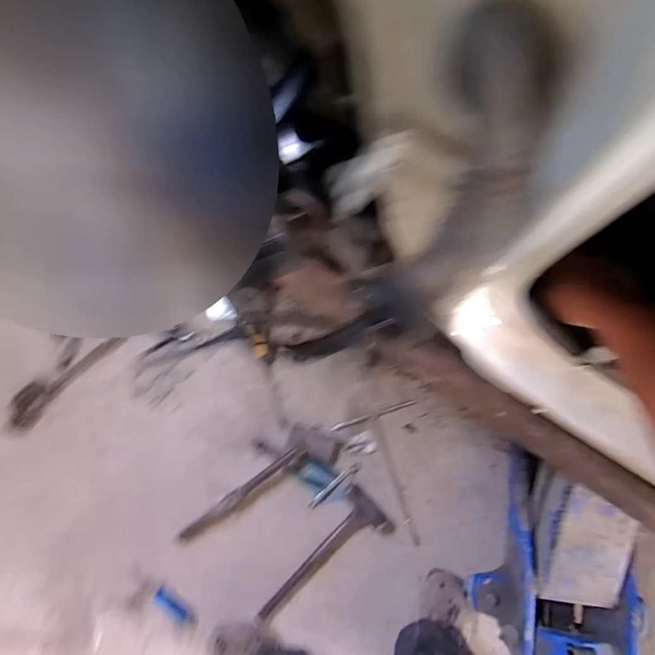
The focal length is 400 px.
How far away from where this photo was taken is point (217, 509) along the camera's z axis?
91.1 centimetres

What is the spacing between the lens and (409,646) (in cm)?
77.5

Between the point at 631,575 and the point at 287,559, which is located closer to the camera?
the point at 631,575

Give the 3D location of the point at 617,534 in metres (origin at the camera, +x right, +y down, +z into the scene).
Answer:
(0.487, 0.348, 0.666)

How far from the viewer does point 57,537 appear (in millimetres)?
958

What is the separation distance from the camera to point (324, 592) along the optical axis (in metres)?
0.885

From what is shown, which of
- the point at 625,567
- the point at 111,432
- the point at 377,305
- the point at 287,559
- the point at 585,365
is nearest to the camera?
the point at 377,305

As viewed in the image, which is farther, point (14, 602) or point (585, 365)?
point (14, 602)

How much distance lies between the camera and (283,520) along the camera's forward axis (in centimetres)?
90.2

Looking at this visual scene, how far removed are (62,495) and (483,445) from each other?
3.354 ft

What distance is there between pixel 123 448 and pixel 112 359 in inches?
8.79

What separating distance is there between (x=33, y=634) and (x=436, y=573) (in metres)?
0.954

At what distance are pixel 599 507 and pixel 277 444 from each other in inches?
24.67

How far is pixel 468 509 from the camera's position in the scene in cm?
87.9

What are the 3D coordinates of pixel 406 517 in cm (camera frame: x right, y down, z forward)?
(17.6, 42.2, 88.0)

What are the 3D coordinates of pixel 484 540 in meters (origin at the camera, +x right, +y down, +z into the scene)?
(0.340, 0.462, 0.859)

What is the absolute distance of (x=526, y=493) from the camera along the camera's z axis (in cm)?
76.0

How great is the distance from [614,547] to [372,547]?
0.455m

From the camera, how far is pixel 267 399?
93.5 cm

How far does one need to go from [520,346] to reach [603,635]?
24.65 inches

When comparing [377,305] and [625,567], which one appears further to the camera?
[625,567]

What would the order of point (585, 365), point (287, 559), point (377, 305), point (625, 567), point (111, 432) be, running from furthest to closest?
point (111, 432)
point (287, 559)
point (625, 567)
point (585, 365)
point (377, 305)

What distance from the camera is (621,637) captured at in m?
0.688
